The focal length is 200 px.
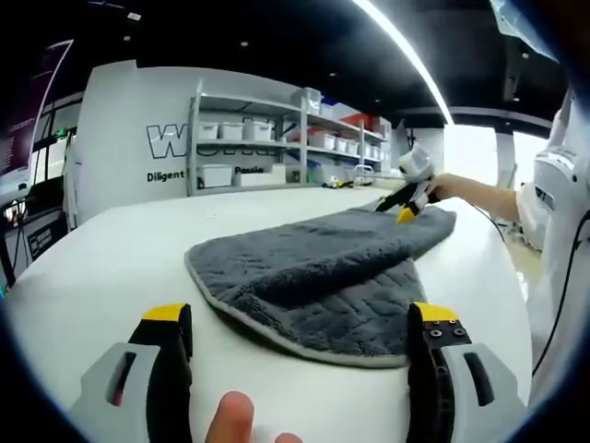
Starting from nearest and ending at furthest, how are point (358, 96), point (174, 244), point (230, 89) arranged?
1. point (174, 244)
2. point (230, 89)
3. point (358, 96)

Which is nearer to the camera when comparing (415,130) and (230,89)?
(230,89)

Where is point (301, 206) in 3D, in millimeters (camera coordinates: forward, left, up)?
(629, -10, 46)

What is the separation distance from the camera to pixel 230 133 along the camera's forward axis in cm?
212.0

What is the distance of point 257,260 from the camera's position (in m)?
0.220

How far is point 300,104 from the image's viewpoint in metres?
2.700

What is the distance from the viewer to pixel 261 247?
0.848ft

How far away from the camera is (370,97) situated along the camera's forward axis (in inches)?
141.16

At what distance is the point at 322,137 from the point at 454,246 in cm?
308.9

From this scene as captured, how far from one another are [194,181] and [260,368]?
2.168 m

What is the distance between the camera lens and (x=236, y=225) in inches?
15.34

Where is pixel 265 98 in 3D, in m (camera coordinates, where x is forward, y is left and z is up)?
(2.769, 0.562, 2.030)

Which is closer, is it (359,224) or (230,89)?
(359,224)

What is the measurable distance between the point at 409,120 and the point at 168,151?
6201mm

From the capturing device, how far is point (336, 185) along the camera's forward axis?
135.5cm

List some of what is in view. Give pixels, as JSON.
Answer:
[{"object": "towel", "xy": [323, 277]}, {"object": "table", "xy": [120, 249]}]

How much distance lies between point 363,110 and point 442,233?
5178 millimetres

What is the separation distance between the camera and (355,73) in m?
2.632
